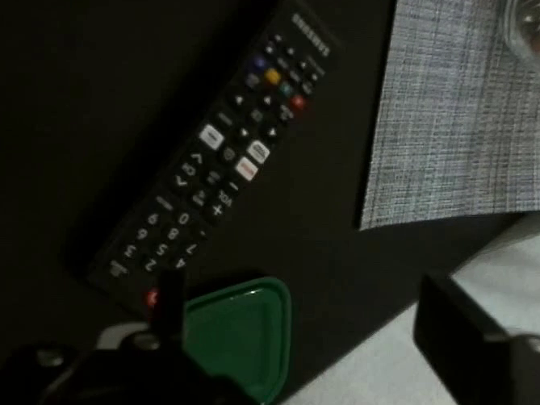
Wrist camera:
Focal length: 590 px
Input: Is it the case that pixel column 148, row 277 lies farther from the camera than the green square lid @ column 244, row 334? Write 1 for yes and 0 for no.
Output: 0
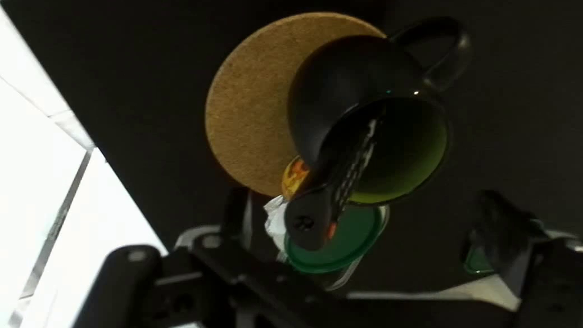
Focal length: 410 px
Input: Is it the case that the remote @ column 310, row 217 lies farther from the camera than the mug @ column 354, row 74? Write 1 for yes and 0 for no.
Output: 0
